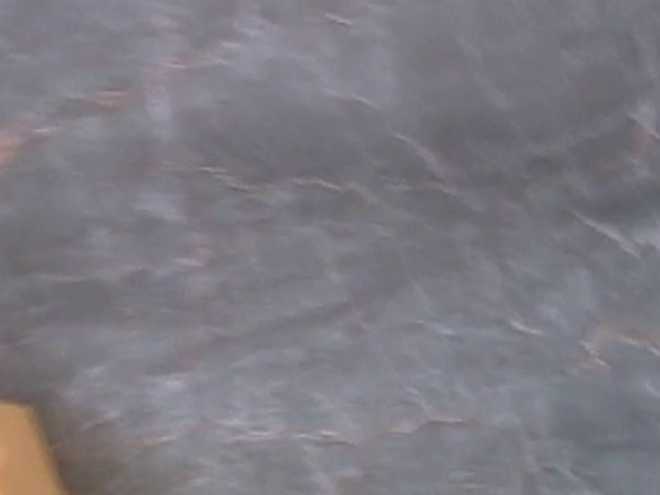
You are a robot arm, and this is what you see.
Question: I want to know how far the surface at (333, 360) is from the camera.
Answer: Roughly 235 millimeters.

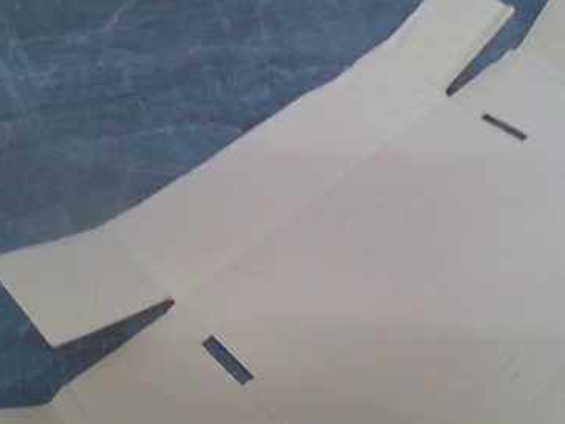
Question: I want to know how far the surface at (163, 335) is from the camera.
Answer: Roughly 195 millimeters.

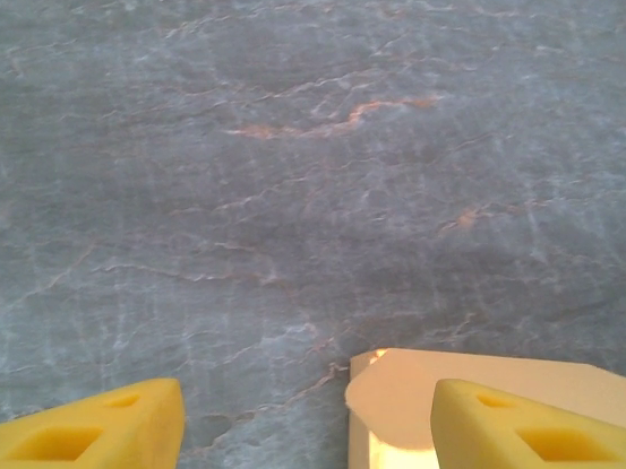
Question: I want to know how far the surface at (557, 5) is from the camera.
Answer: Roughly 451 millimeters.

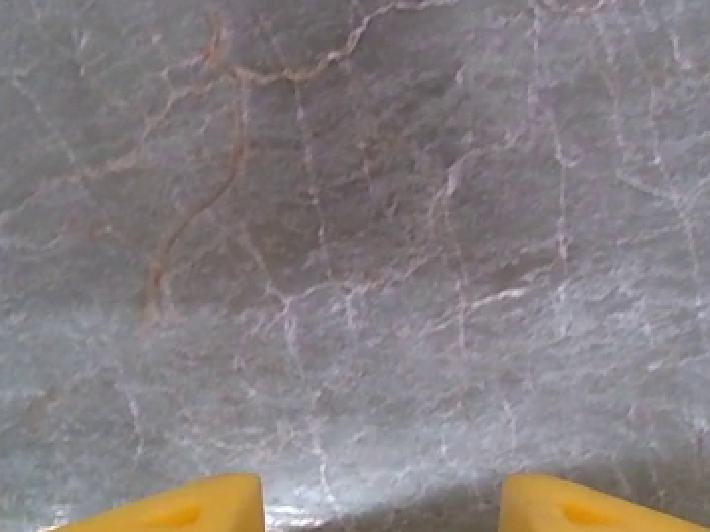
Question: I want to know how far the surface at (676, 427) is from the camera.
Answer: Roughly 129 millimeters.

